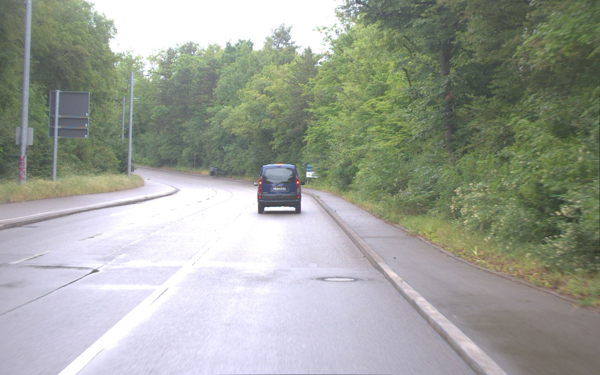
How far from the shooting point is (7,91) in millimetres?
51362

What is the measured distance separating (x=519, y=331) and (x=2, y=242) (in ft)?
51.6

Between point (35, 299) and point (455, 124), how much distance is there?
19.6m

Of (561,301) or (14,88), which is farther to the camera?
(14,88)

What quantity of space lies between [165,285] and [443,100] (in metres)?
17.2

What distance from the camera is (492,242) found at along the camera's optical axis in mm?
18598

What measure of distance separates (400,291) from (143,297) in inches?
137

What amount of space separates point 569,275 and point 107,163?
195ft

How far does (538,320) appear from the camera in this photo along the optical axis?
36.1 ft

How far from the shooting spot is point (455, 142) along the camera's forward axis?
31166mm

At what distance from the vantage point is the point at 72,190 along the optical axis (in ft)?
166

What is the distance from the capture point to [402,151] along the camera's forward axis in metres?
46.1

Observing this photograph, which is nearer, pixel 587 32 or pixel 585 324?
pixel 585 324

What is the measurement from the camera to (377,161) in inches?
2021

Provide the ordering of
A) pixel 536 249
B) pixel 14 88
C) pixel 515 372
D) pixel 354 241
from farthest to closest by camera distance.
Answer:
pixel 14 88, pixel 354 241, pixel 536 249, pixel 515 372

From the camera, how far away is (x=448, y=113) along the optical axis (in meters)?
30.5

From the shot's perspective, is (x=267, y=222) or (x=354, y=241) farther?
(x=267, y=222)

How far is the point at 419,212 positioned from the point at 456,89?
4.46 m

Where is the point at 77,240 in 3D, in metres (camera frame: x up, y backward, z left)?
(-1.27, -24.01, 4.95)

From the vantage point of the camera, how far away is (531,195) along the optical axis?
17.9m

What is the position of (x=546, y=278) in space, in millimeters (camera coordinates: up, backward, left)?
(-1335, -15115, -3503)

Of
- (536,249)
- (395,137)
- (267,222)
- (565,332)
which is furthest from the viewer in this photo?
(395,137)

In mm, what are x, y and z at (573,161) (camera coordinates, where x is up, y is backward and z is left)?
(337, -16073, -4141)
